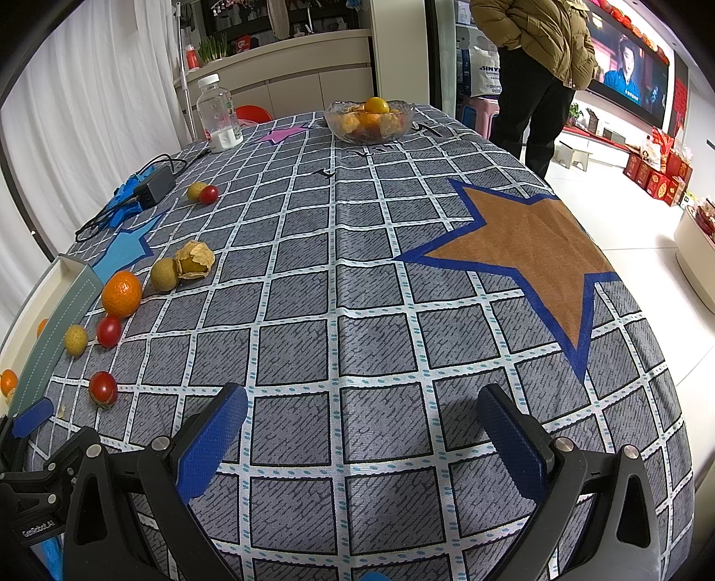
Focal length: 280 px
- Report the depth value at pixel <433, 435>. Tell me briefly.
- Pixel <433, 435> sits 103 mm from the camera.
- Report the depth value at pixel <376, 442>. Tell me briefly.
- Pixel <376, 442> sits 103 mm from the camera.
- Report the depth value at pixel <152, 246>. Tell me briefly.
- Pixel <152, 246> sits 219 mm from the camera.
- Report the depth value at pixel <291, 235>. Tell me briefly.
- Pixel <291, 235> sits 195 mm from the camera.
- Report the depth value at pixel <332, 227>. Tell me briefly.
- Pixel <332, 227> sits 195 mm from the camera.
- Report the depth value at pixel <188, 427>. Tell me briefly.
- Pixel <188, 427> sits 70 mm from the camera.
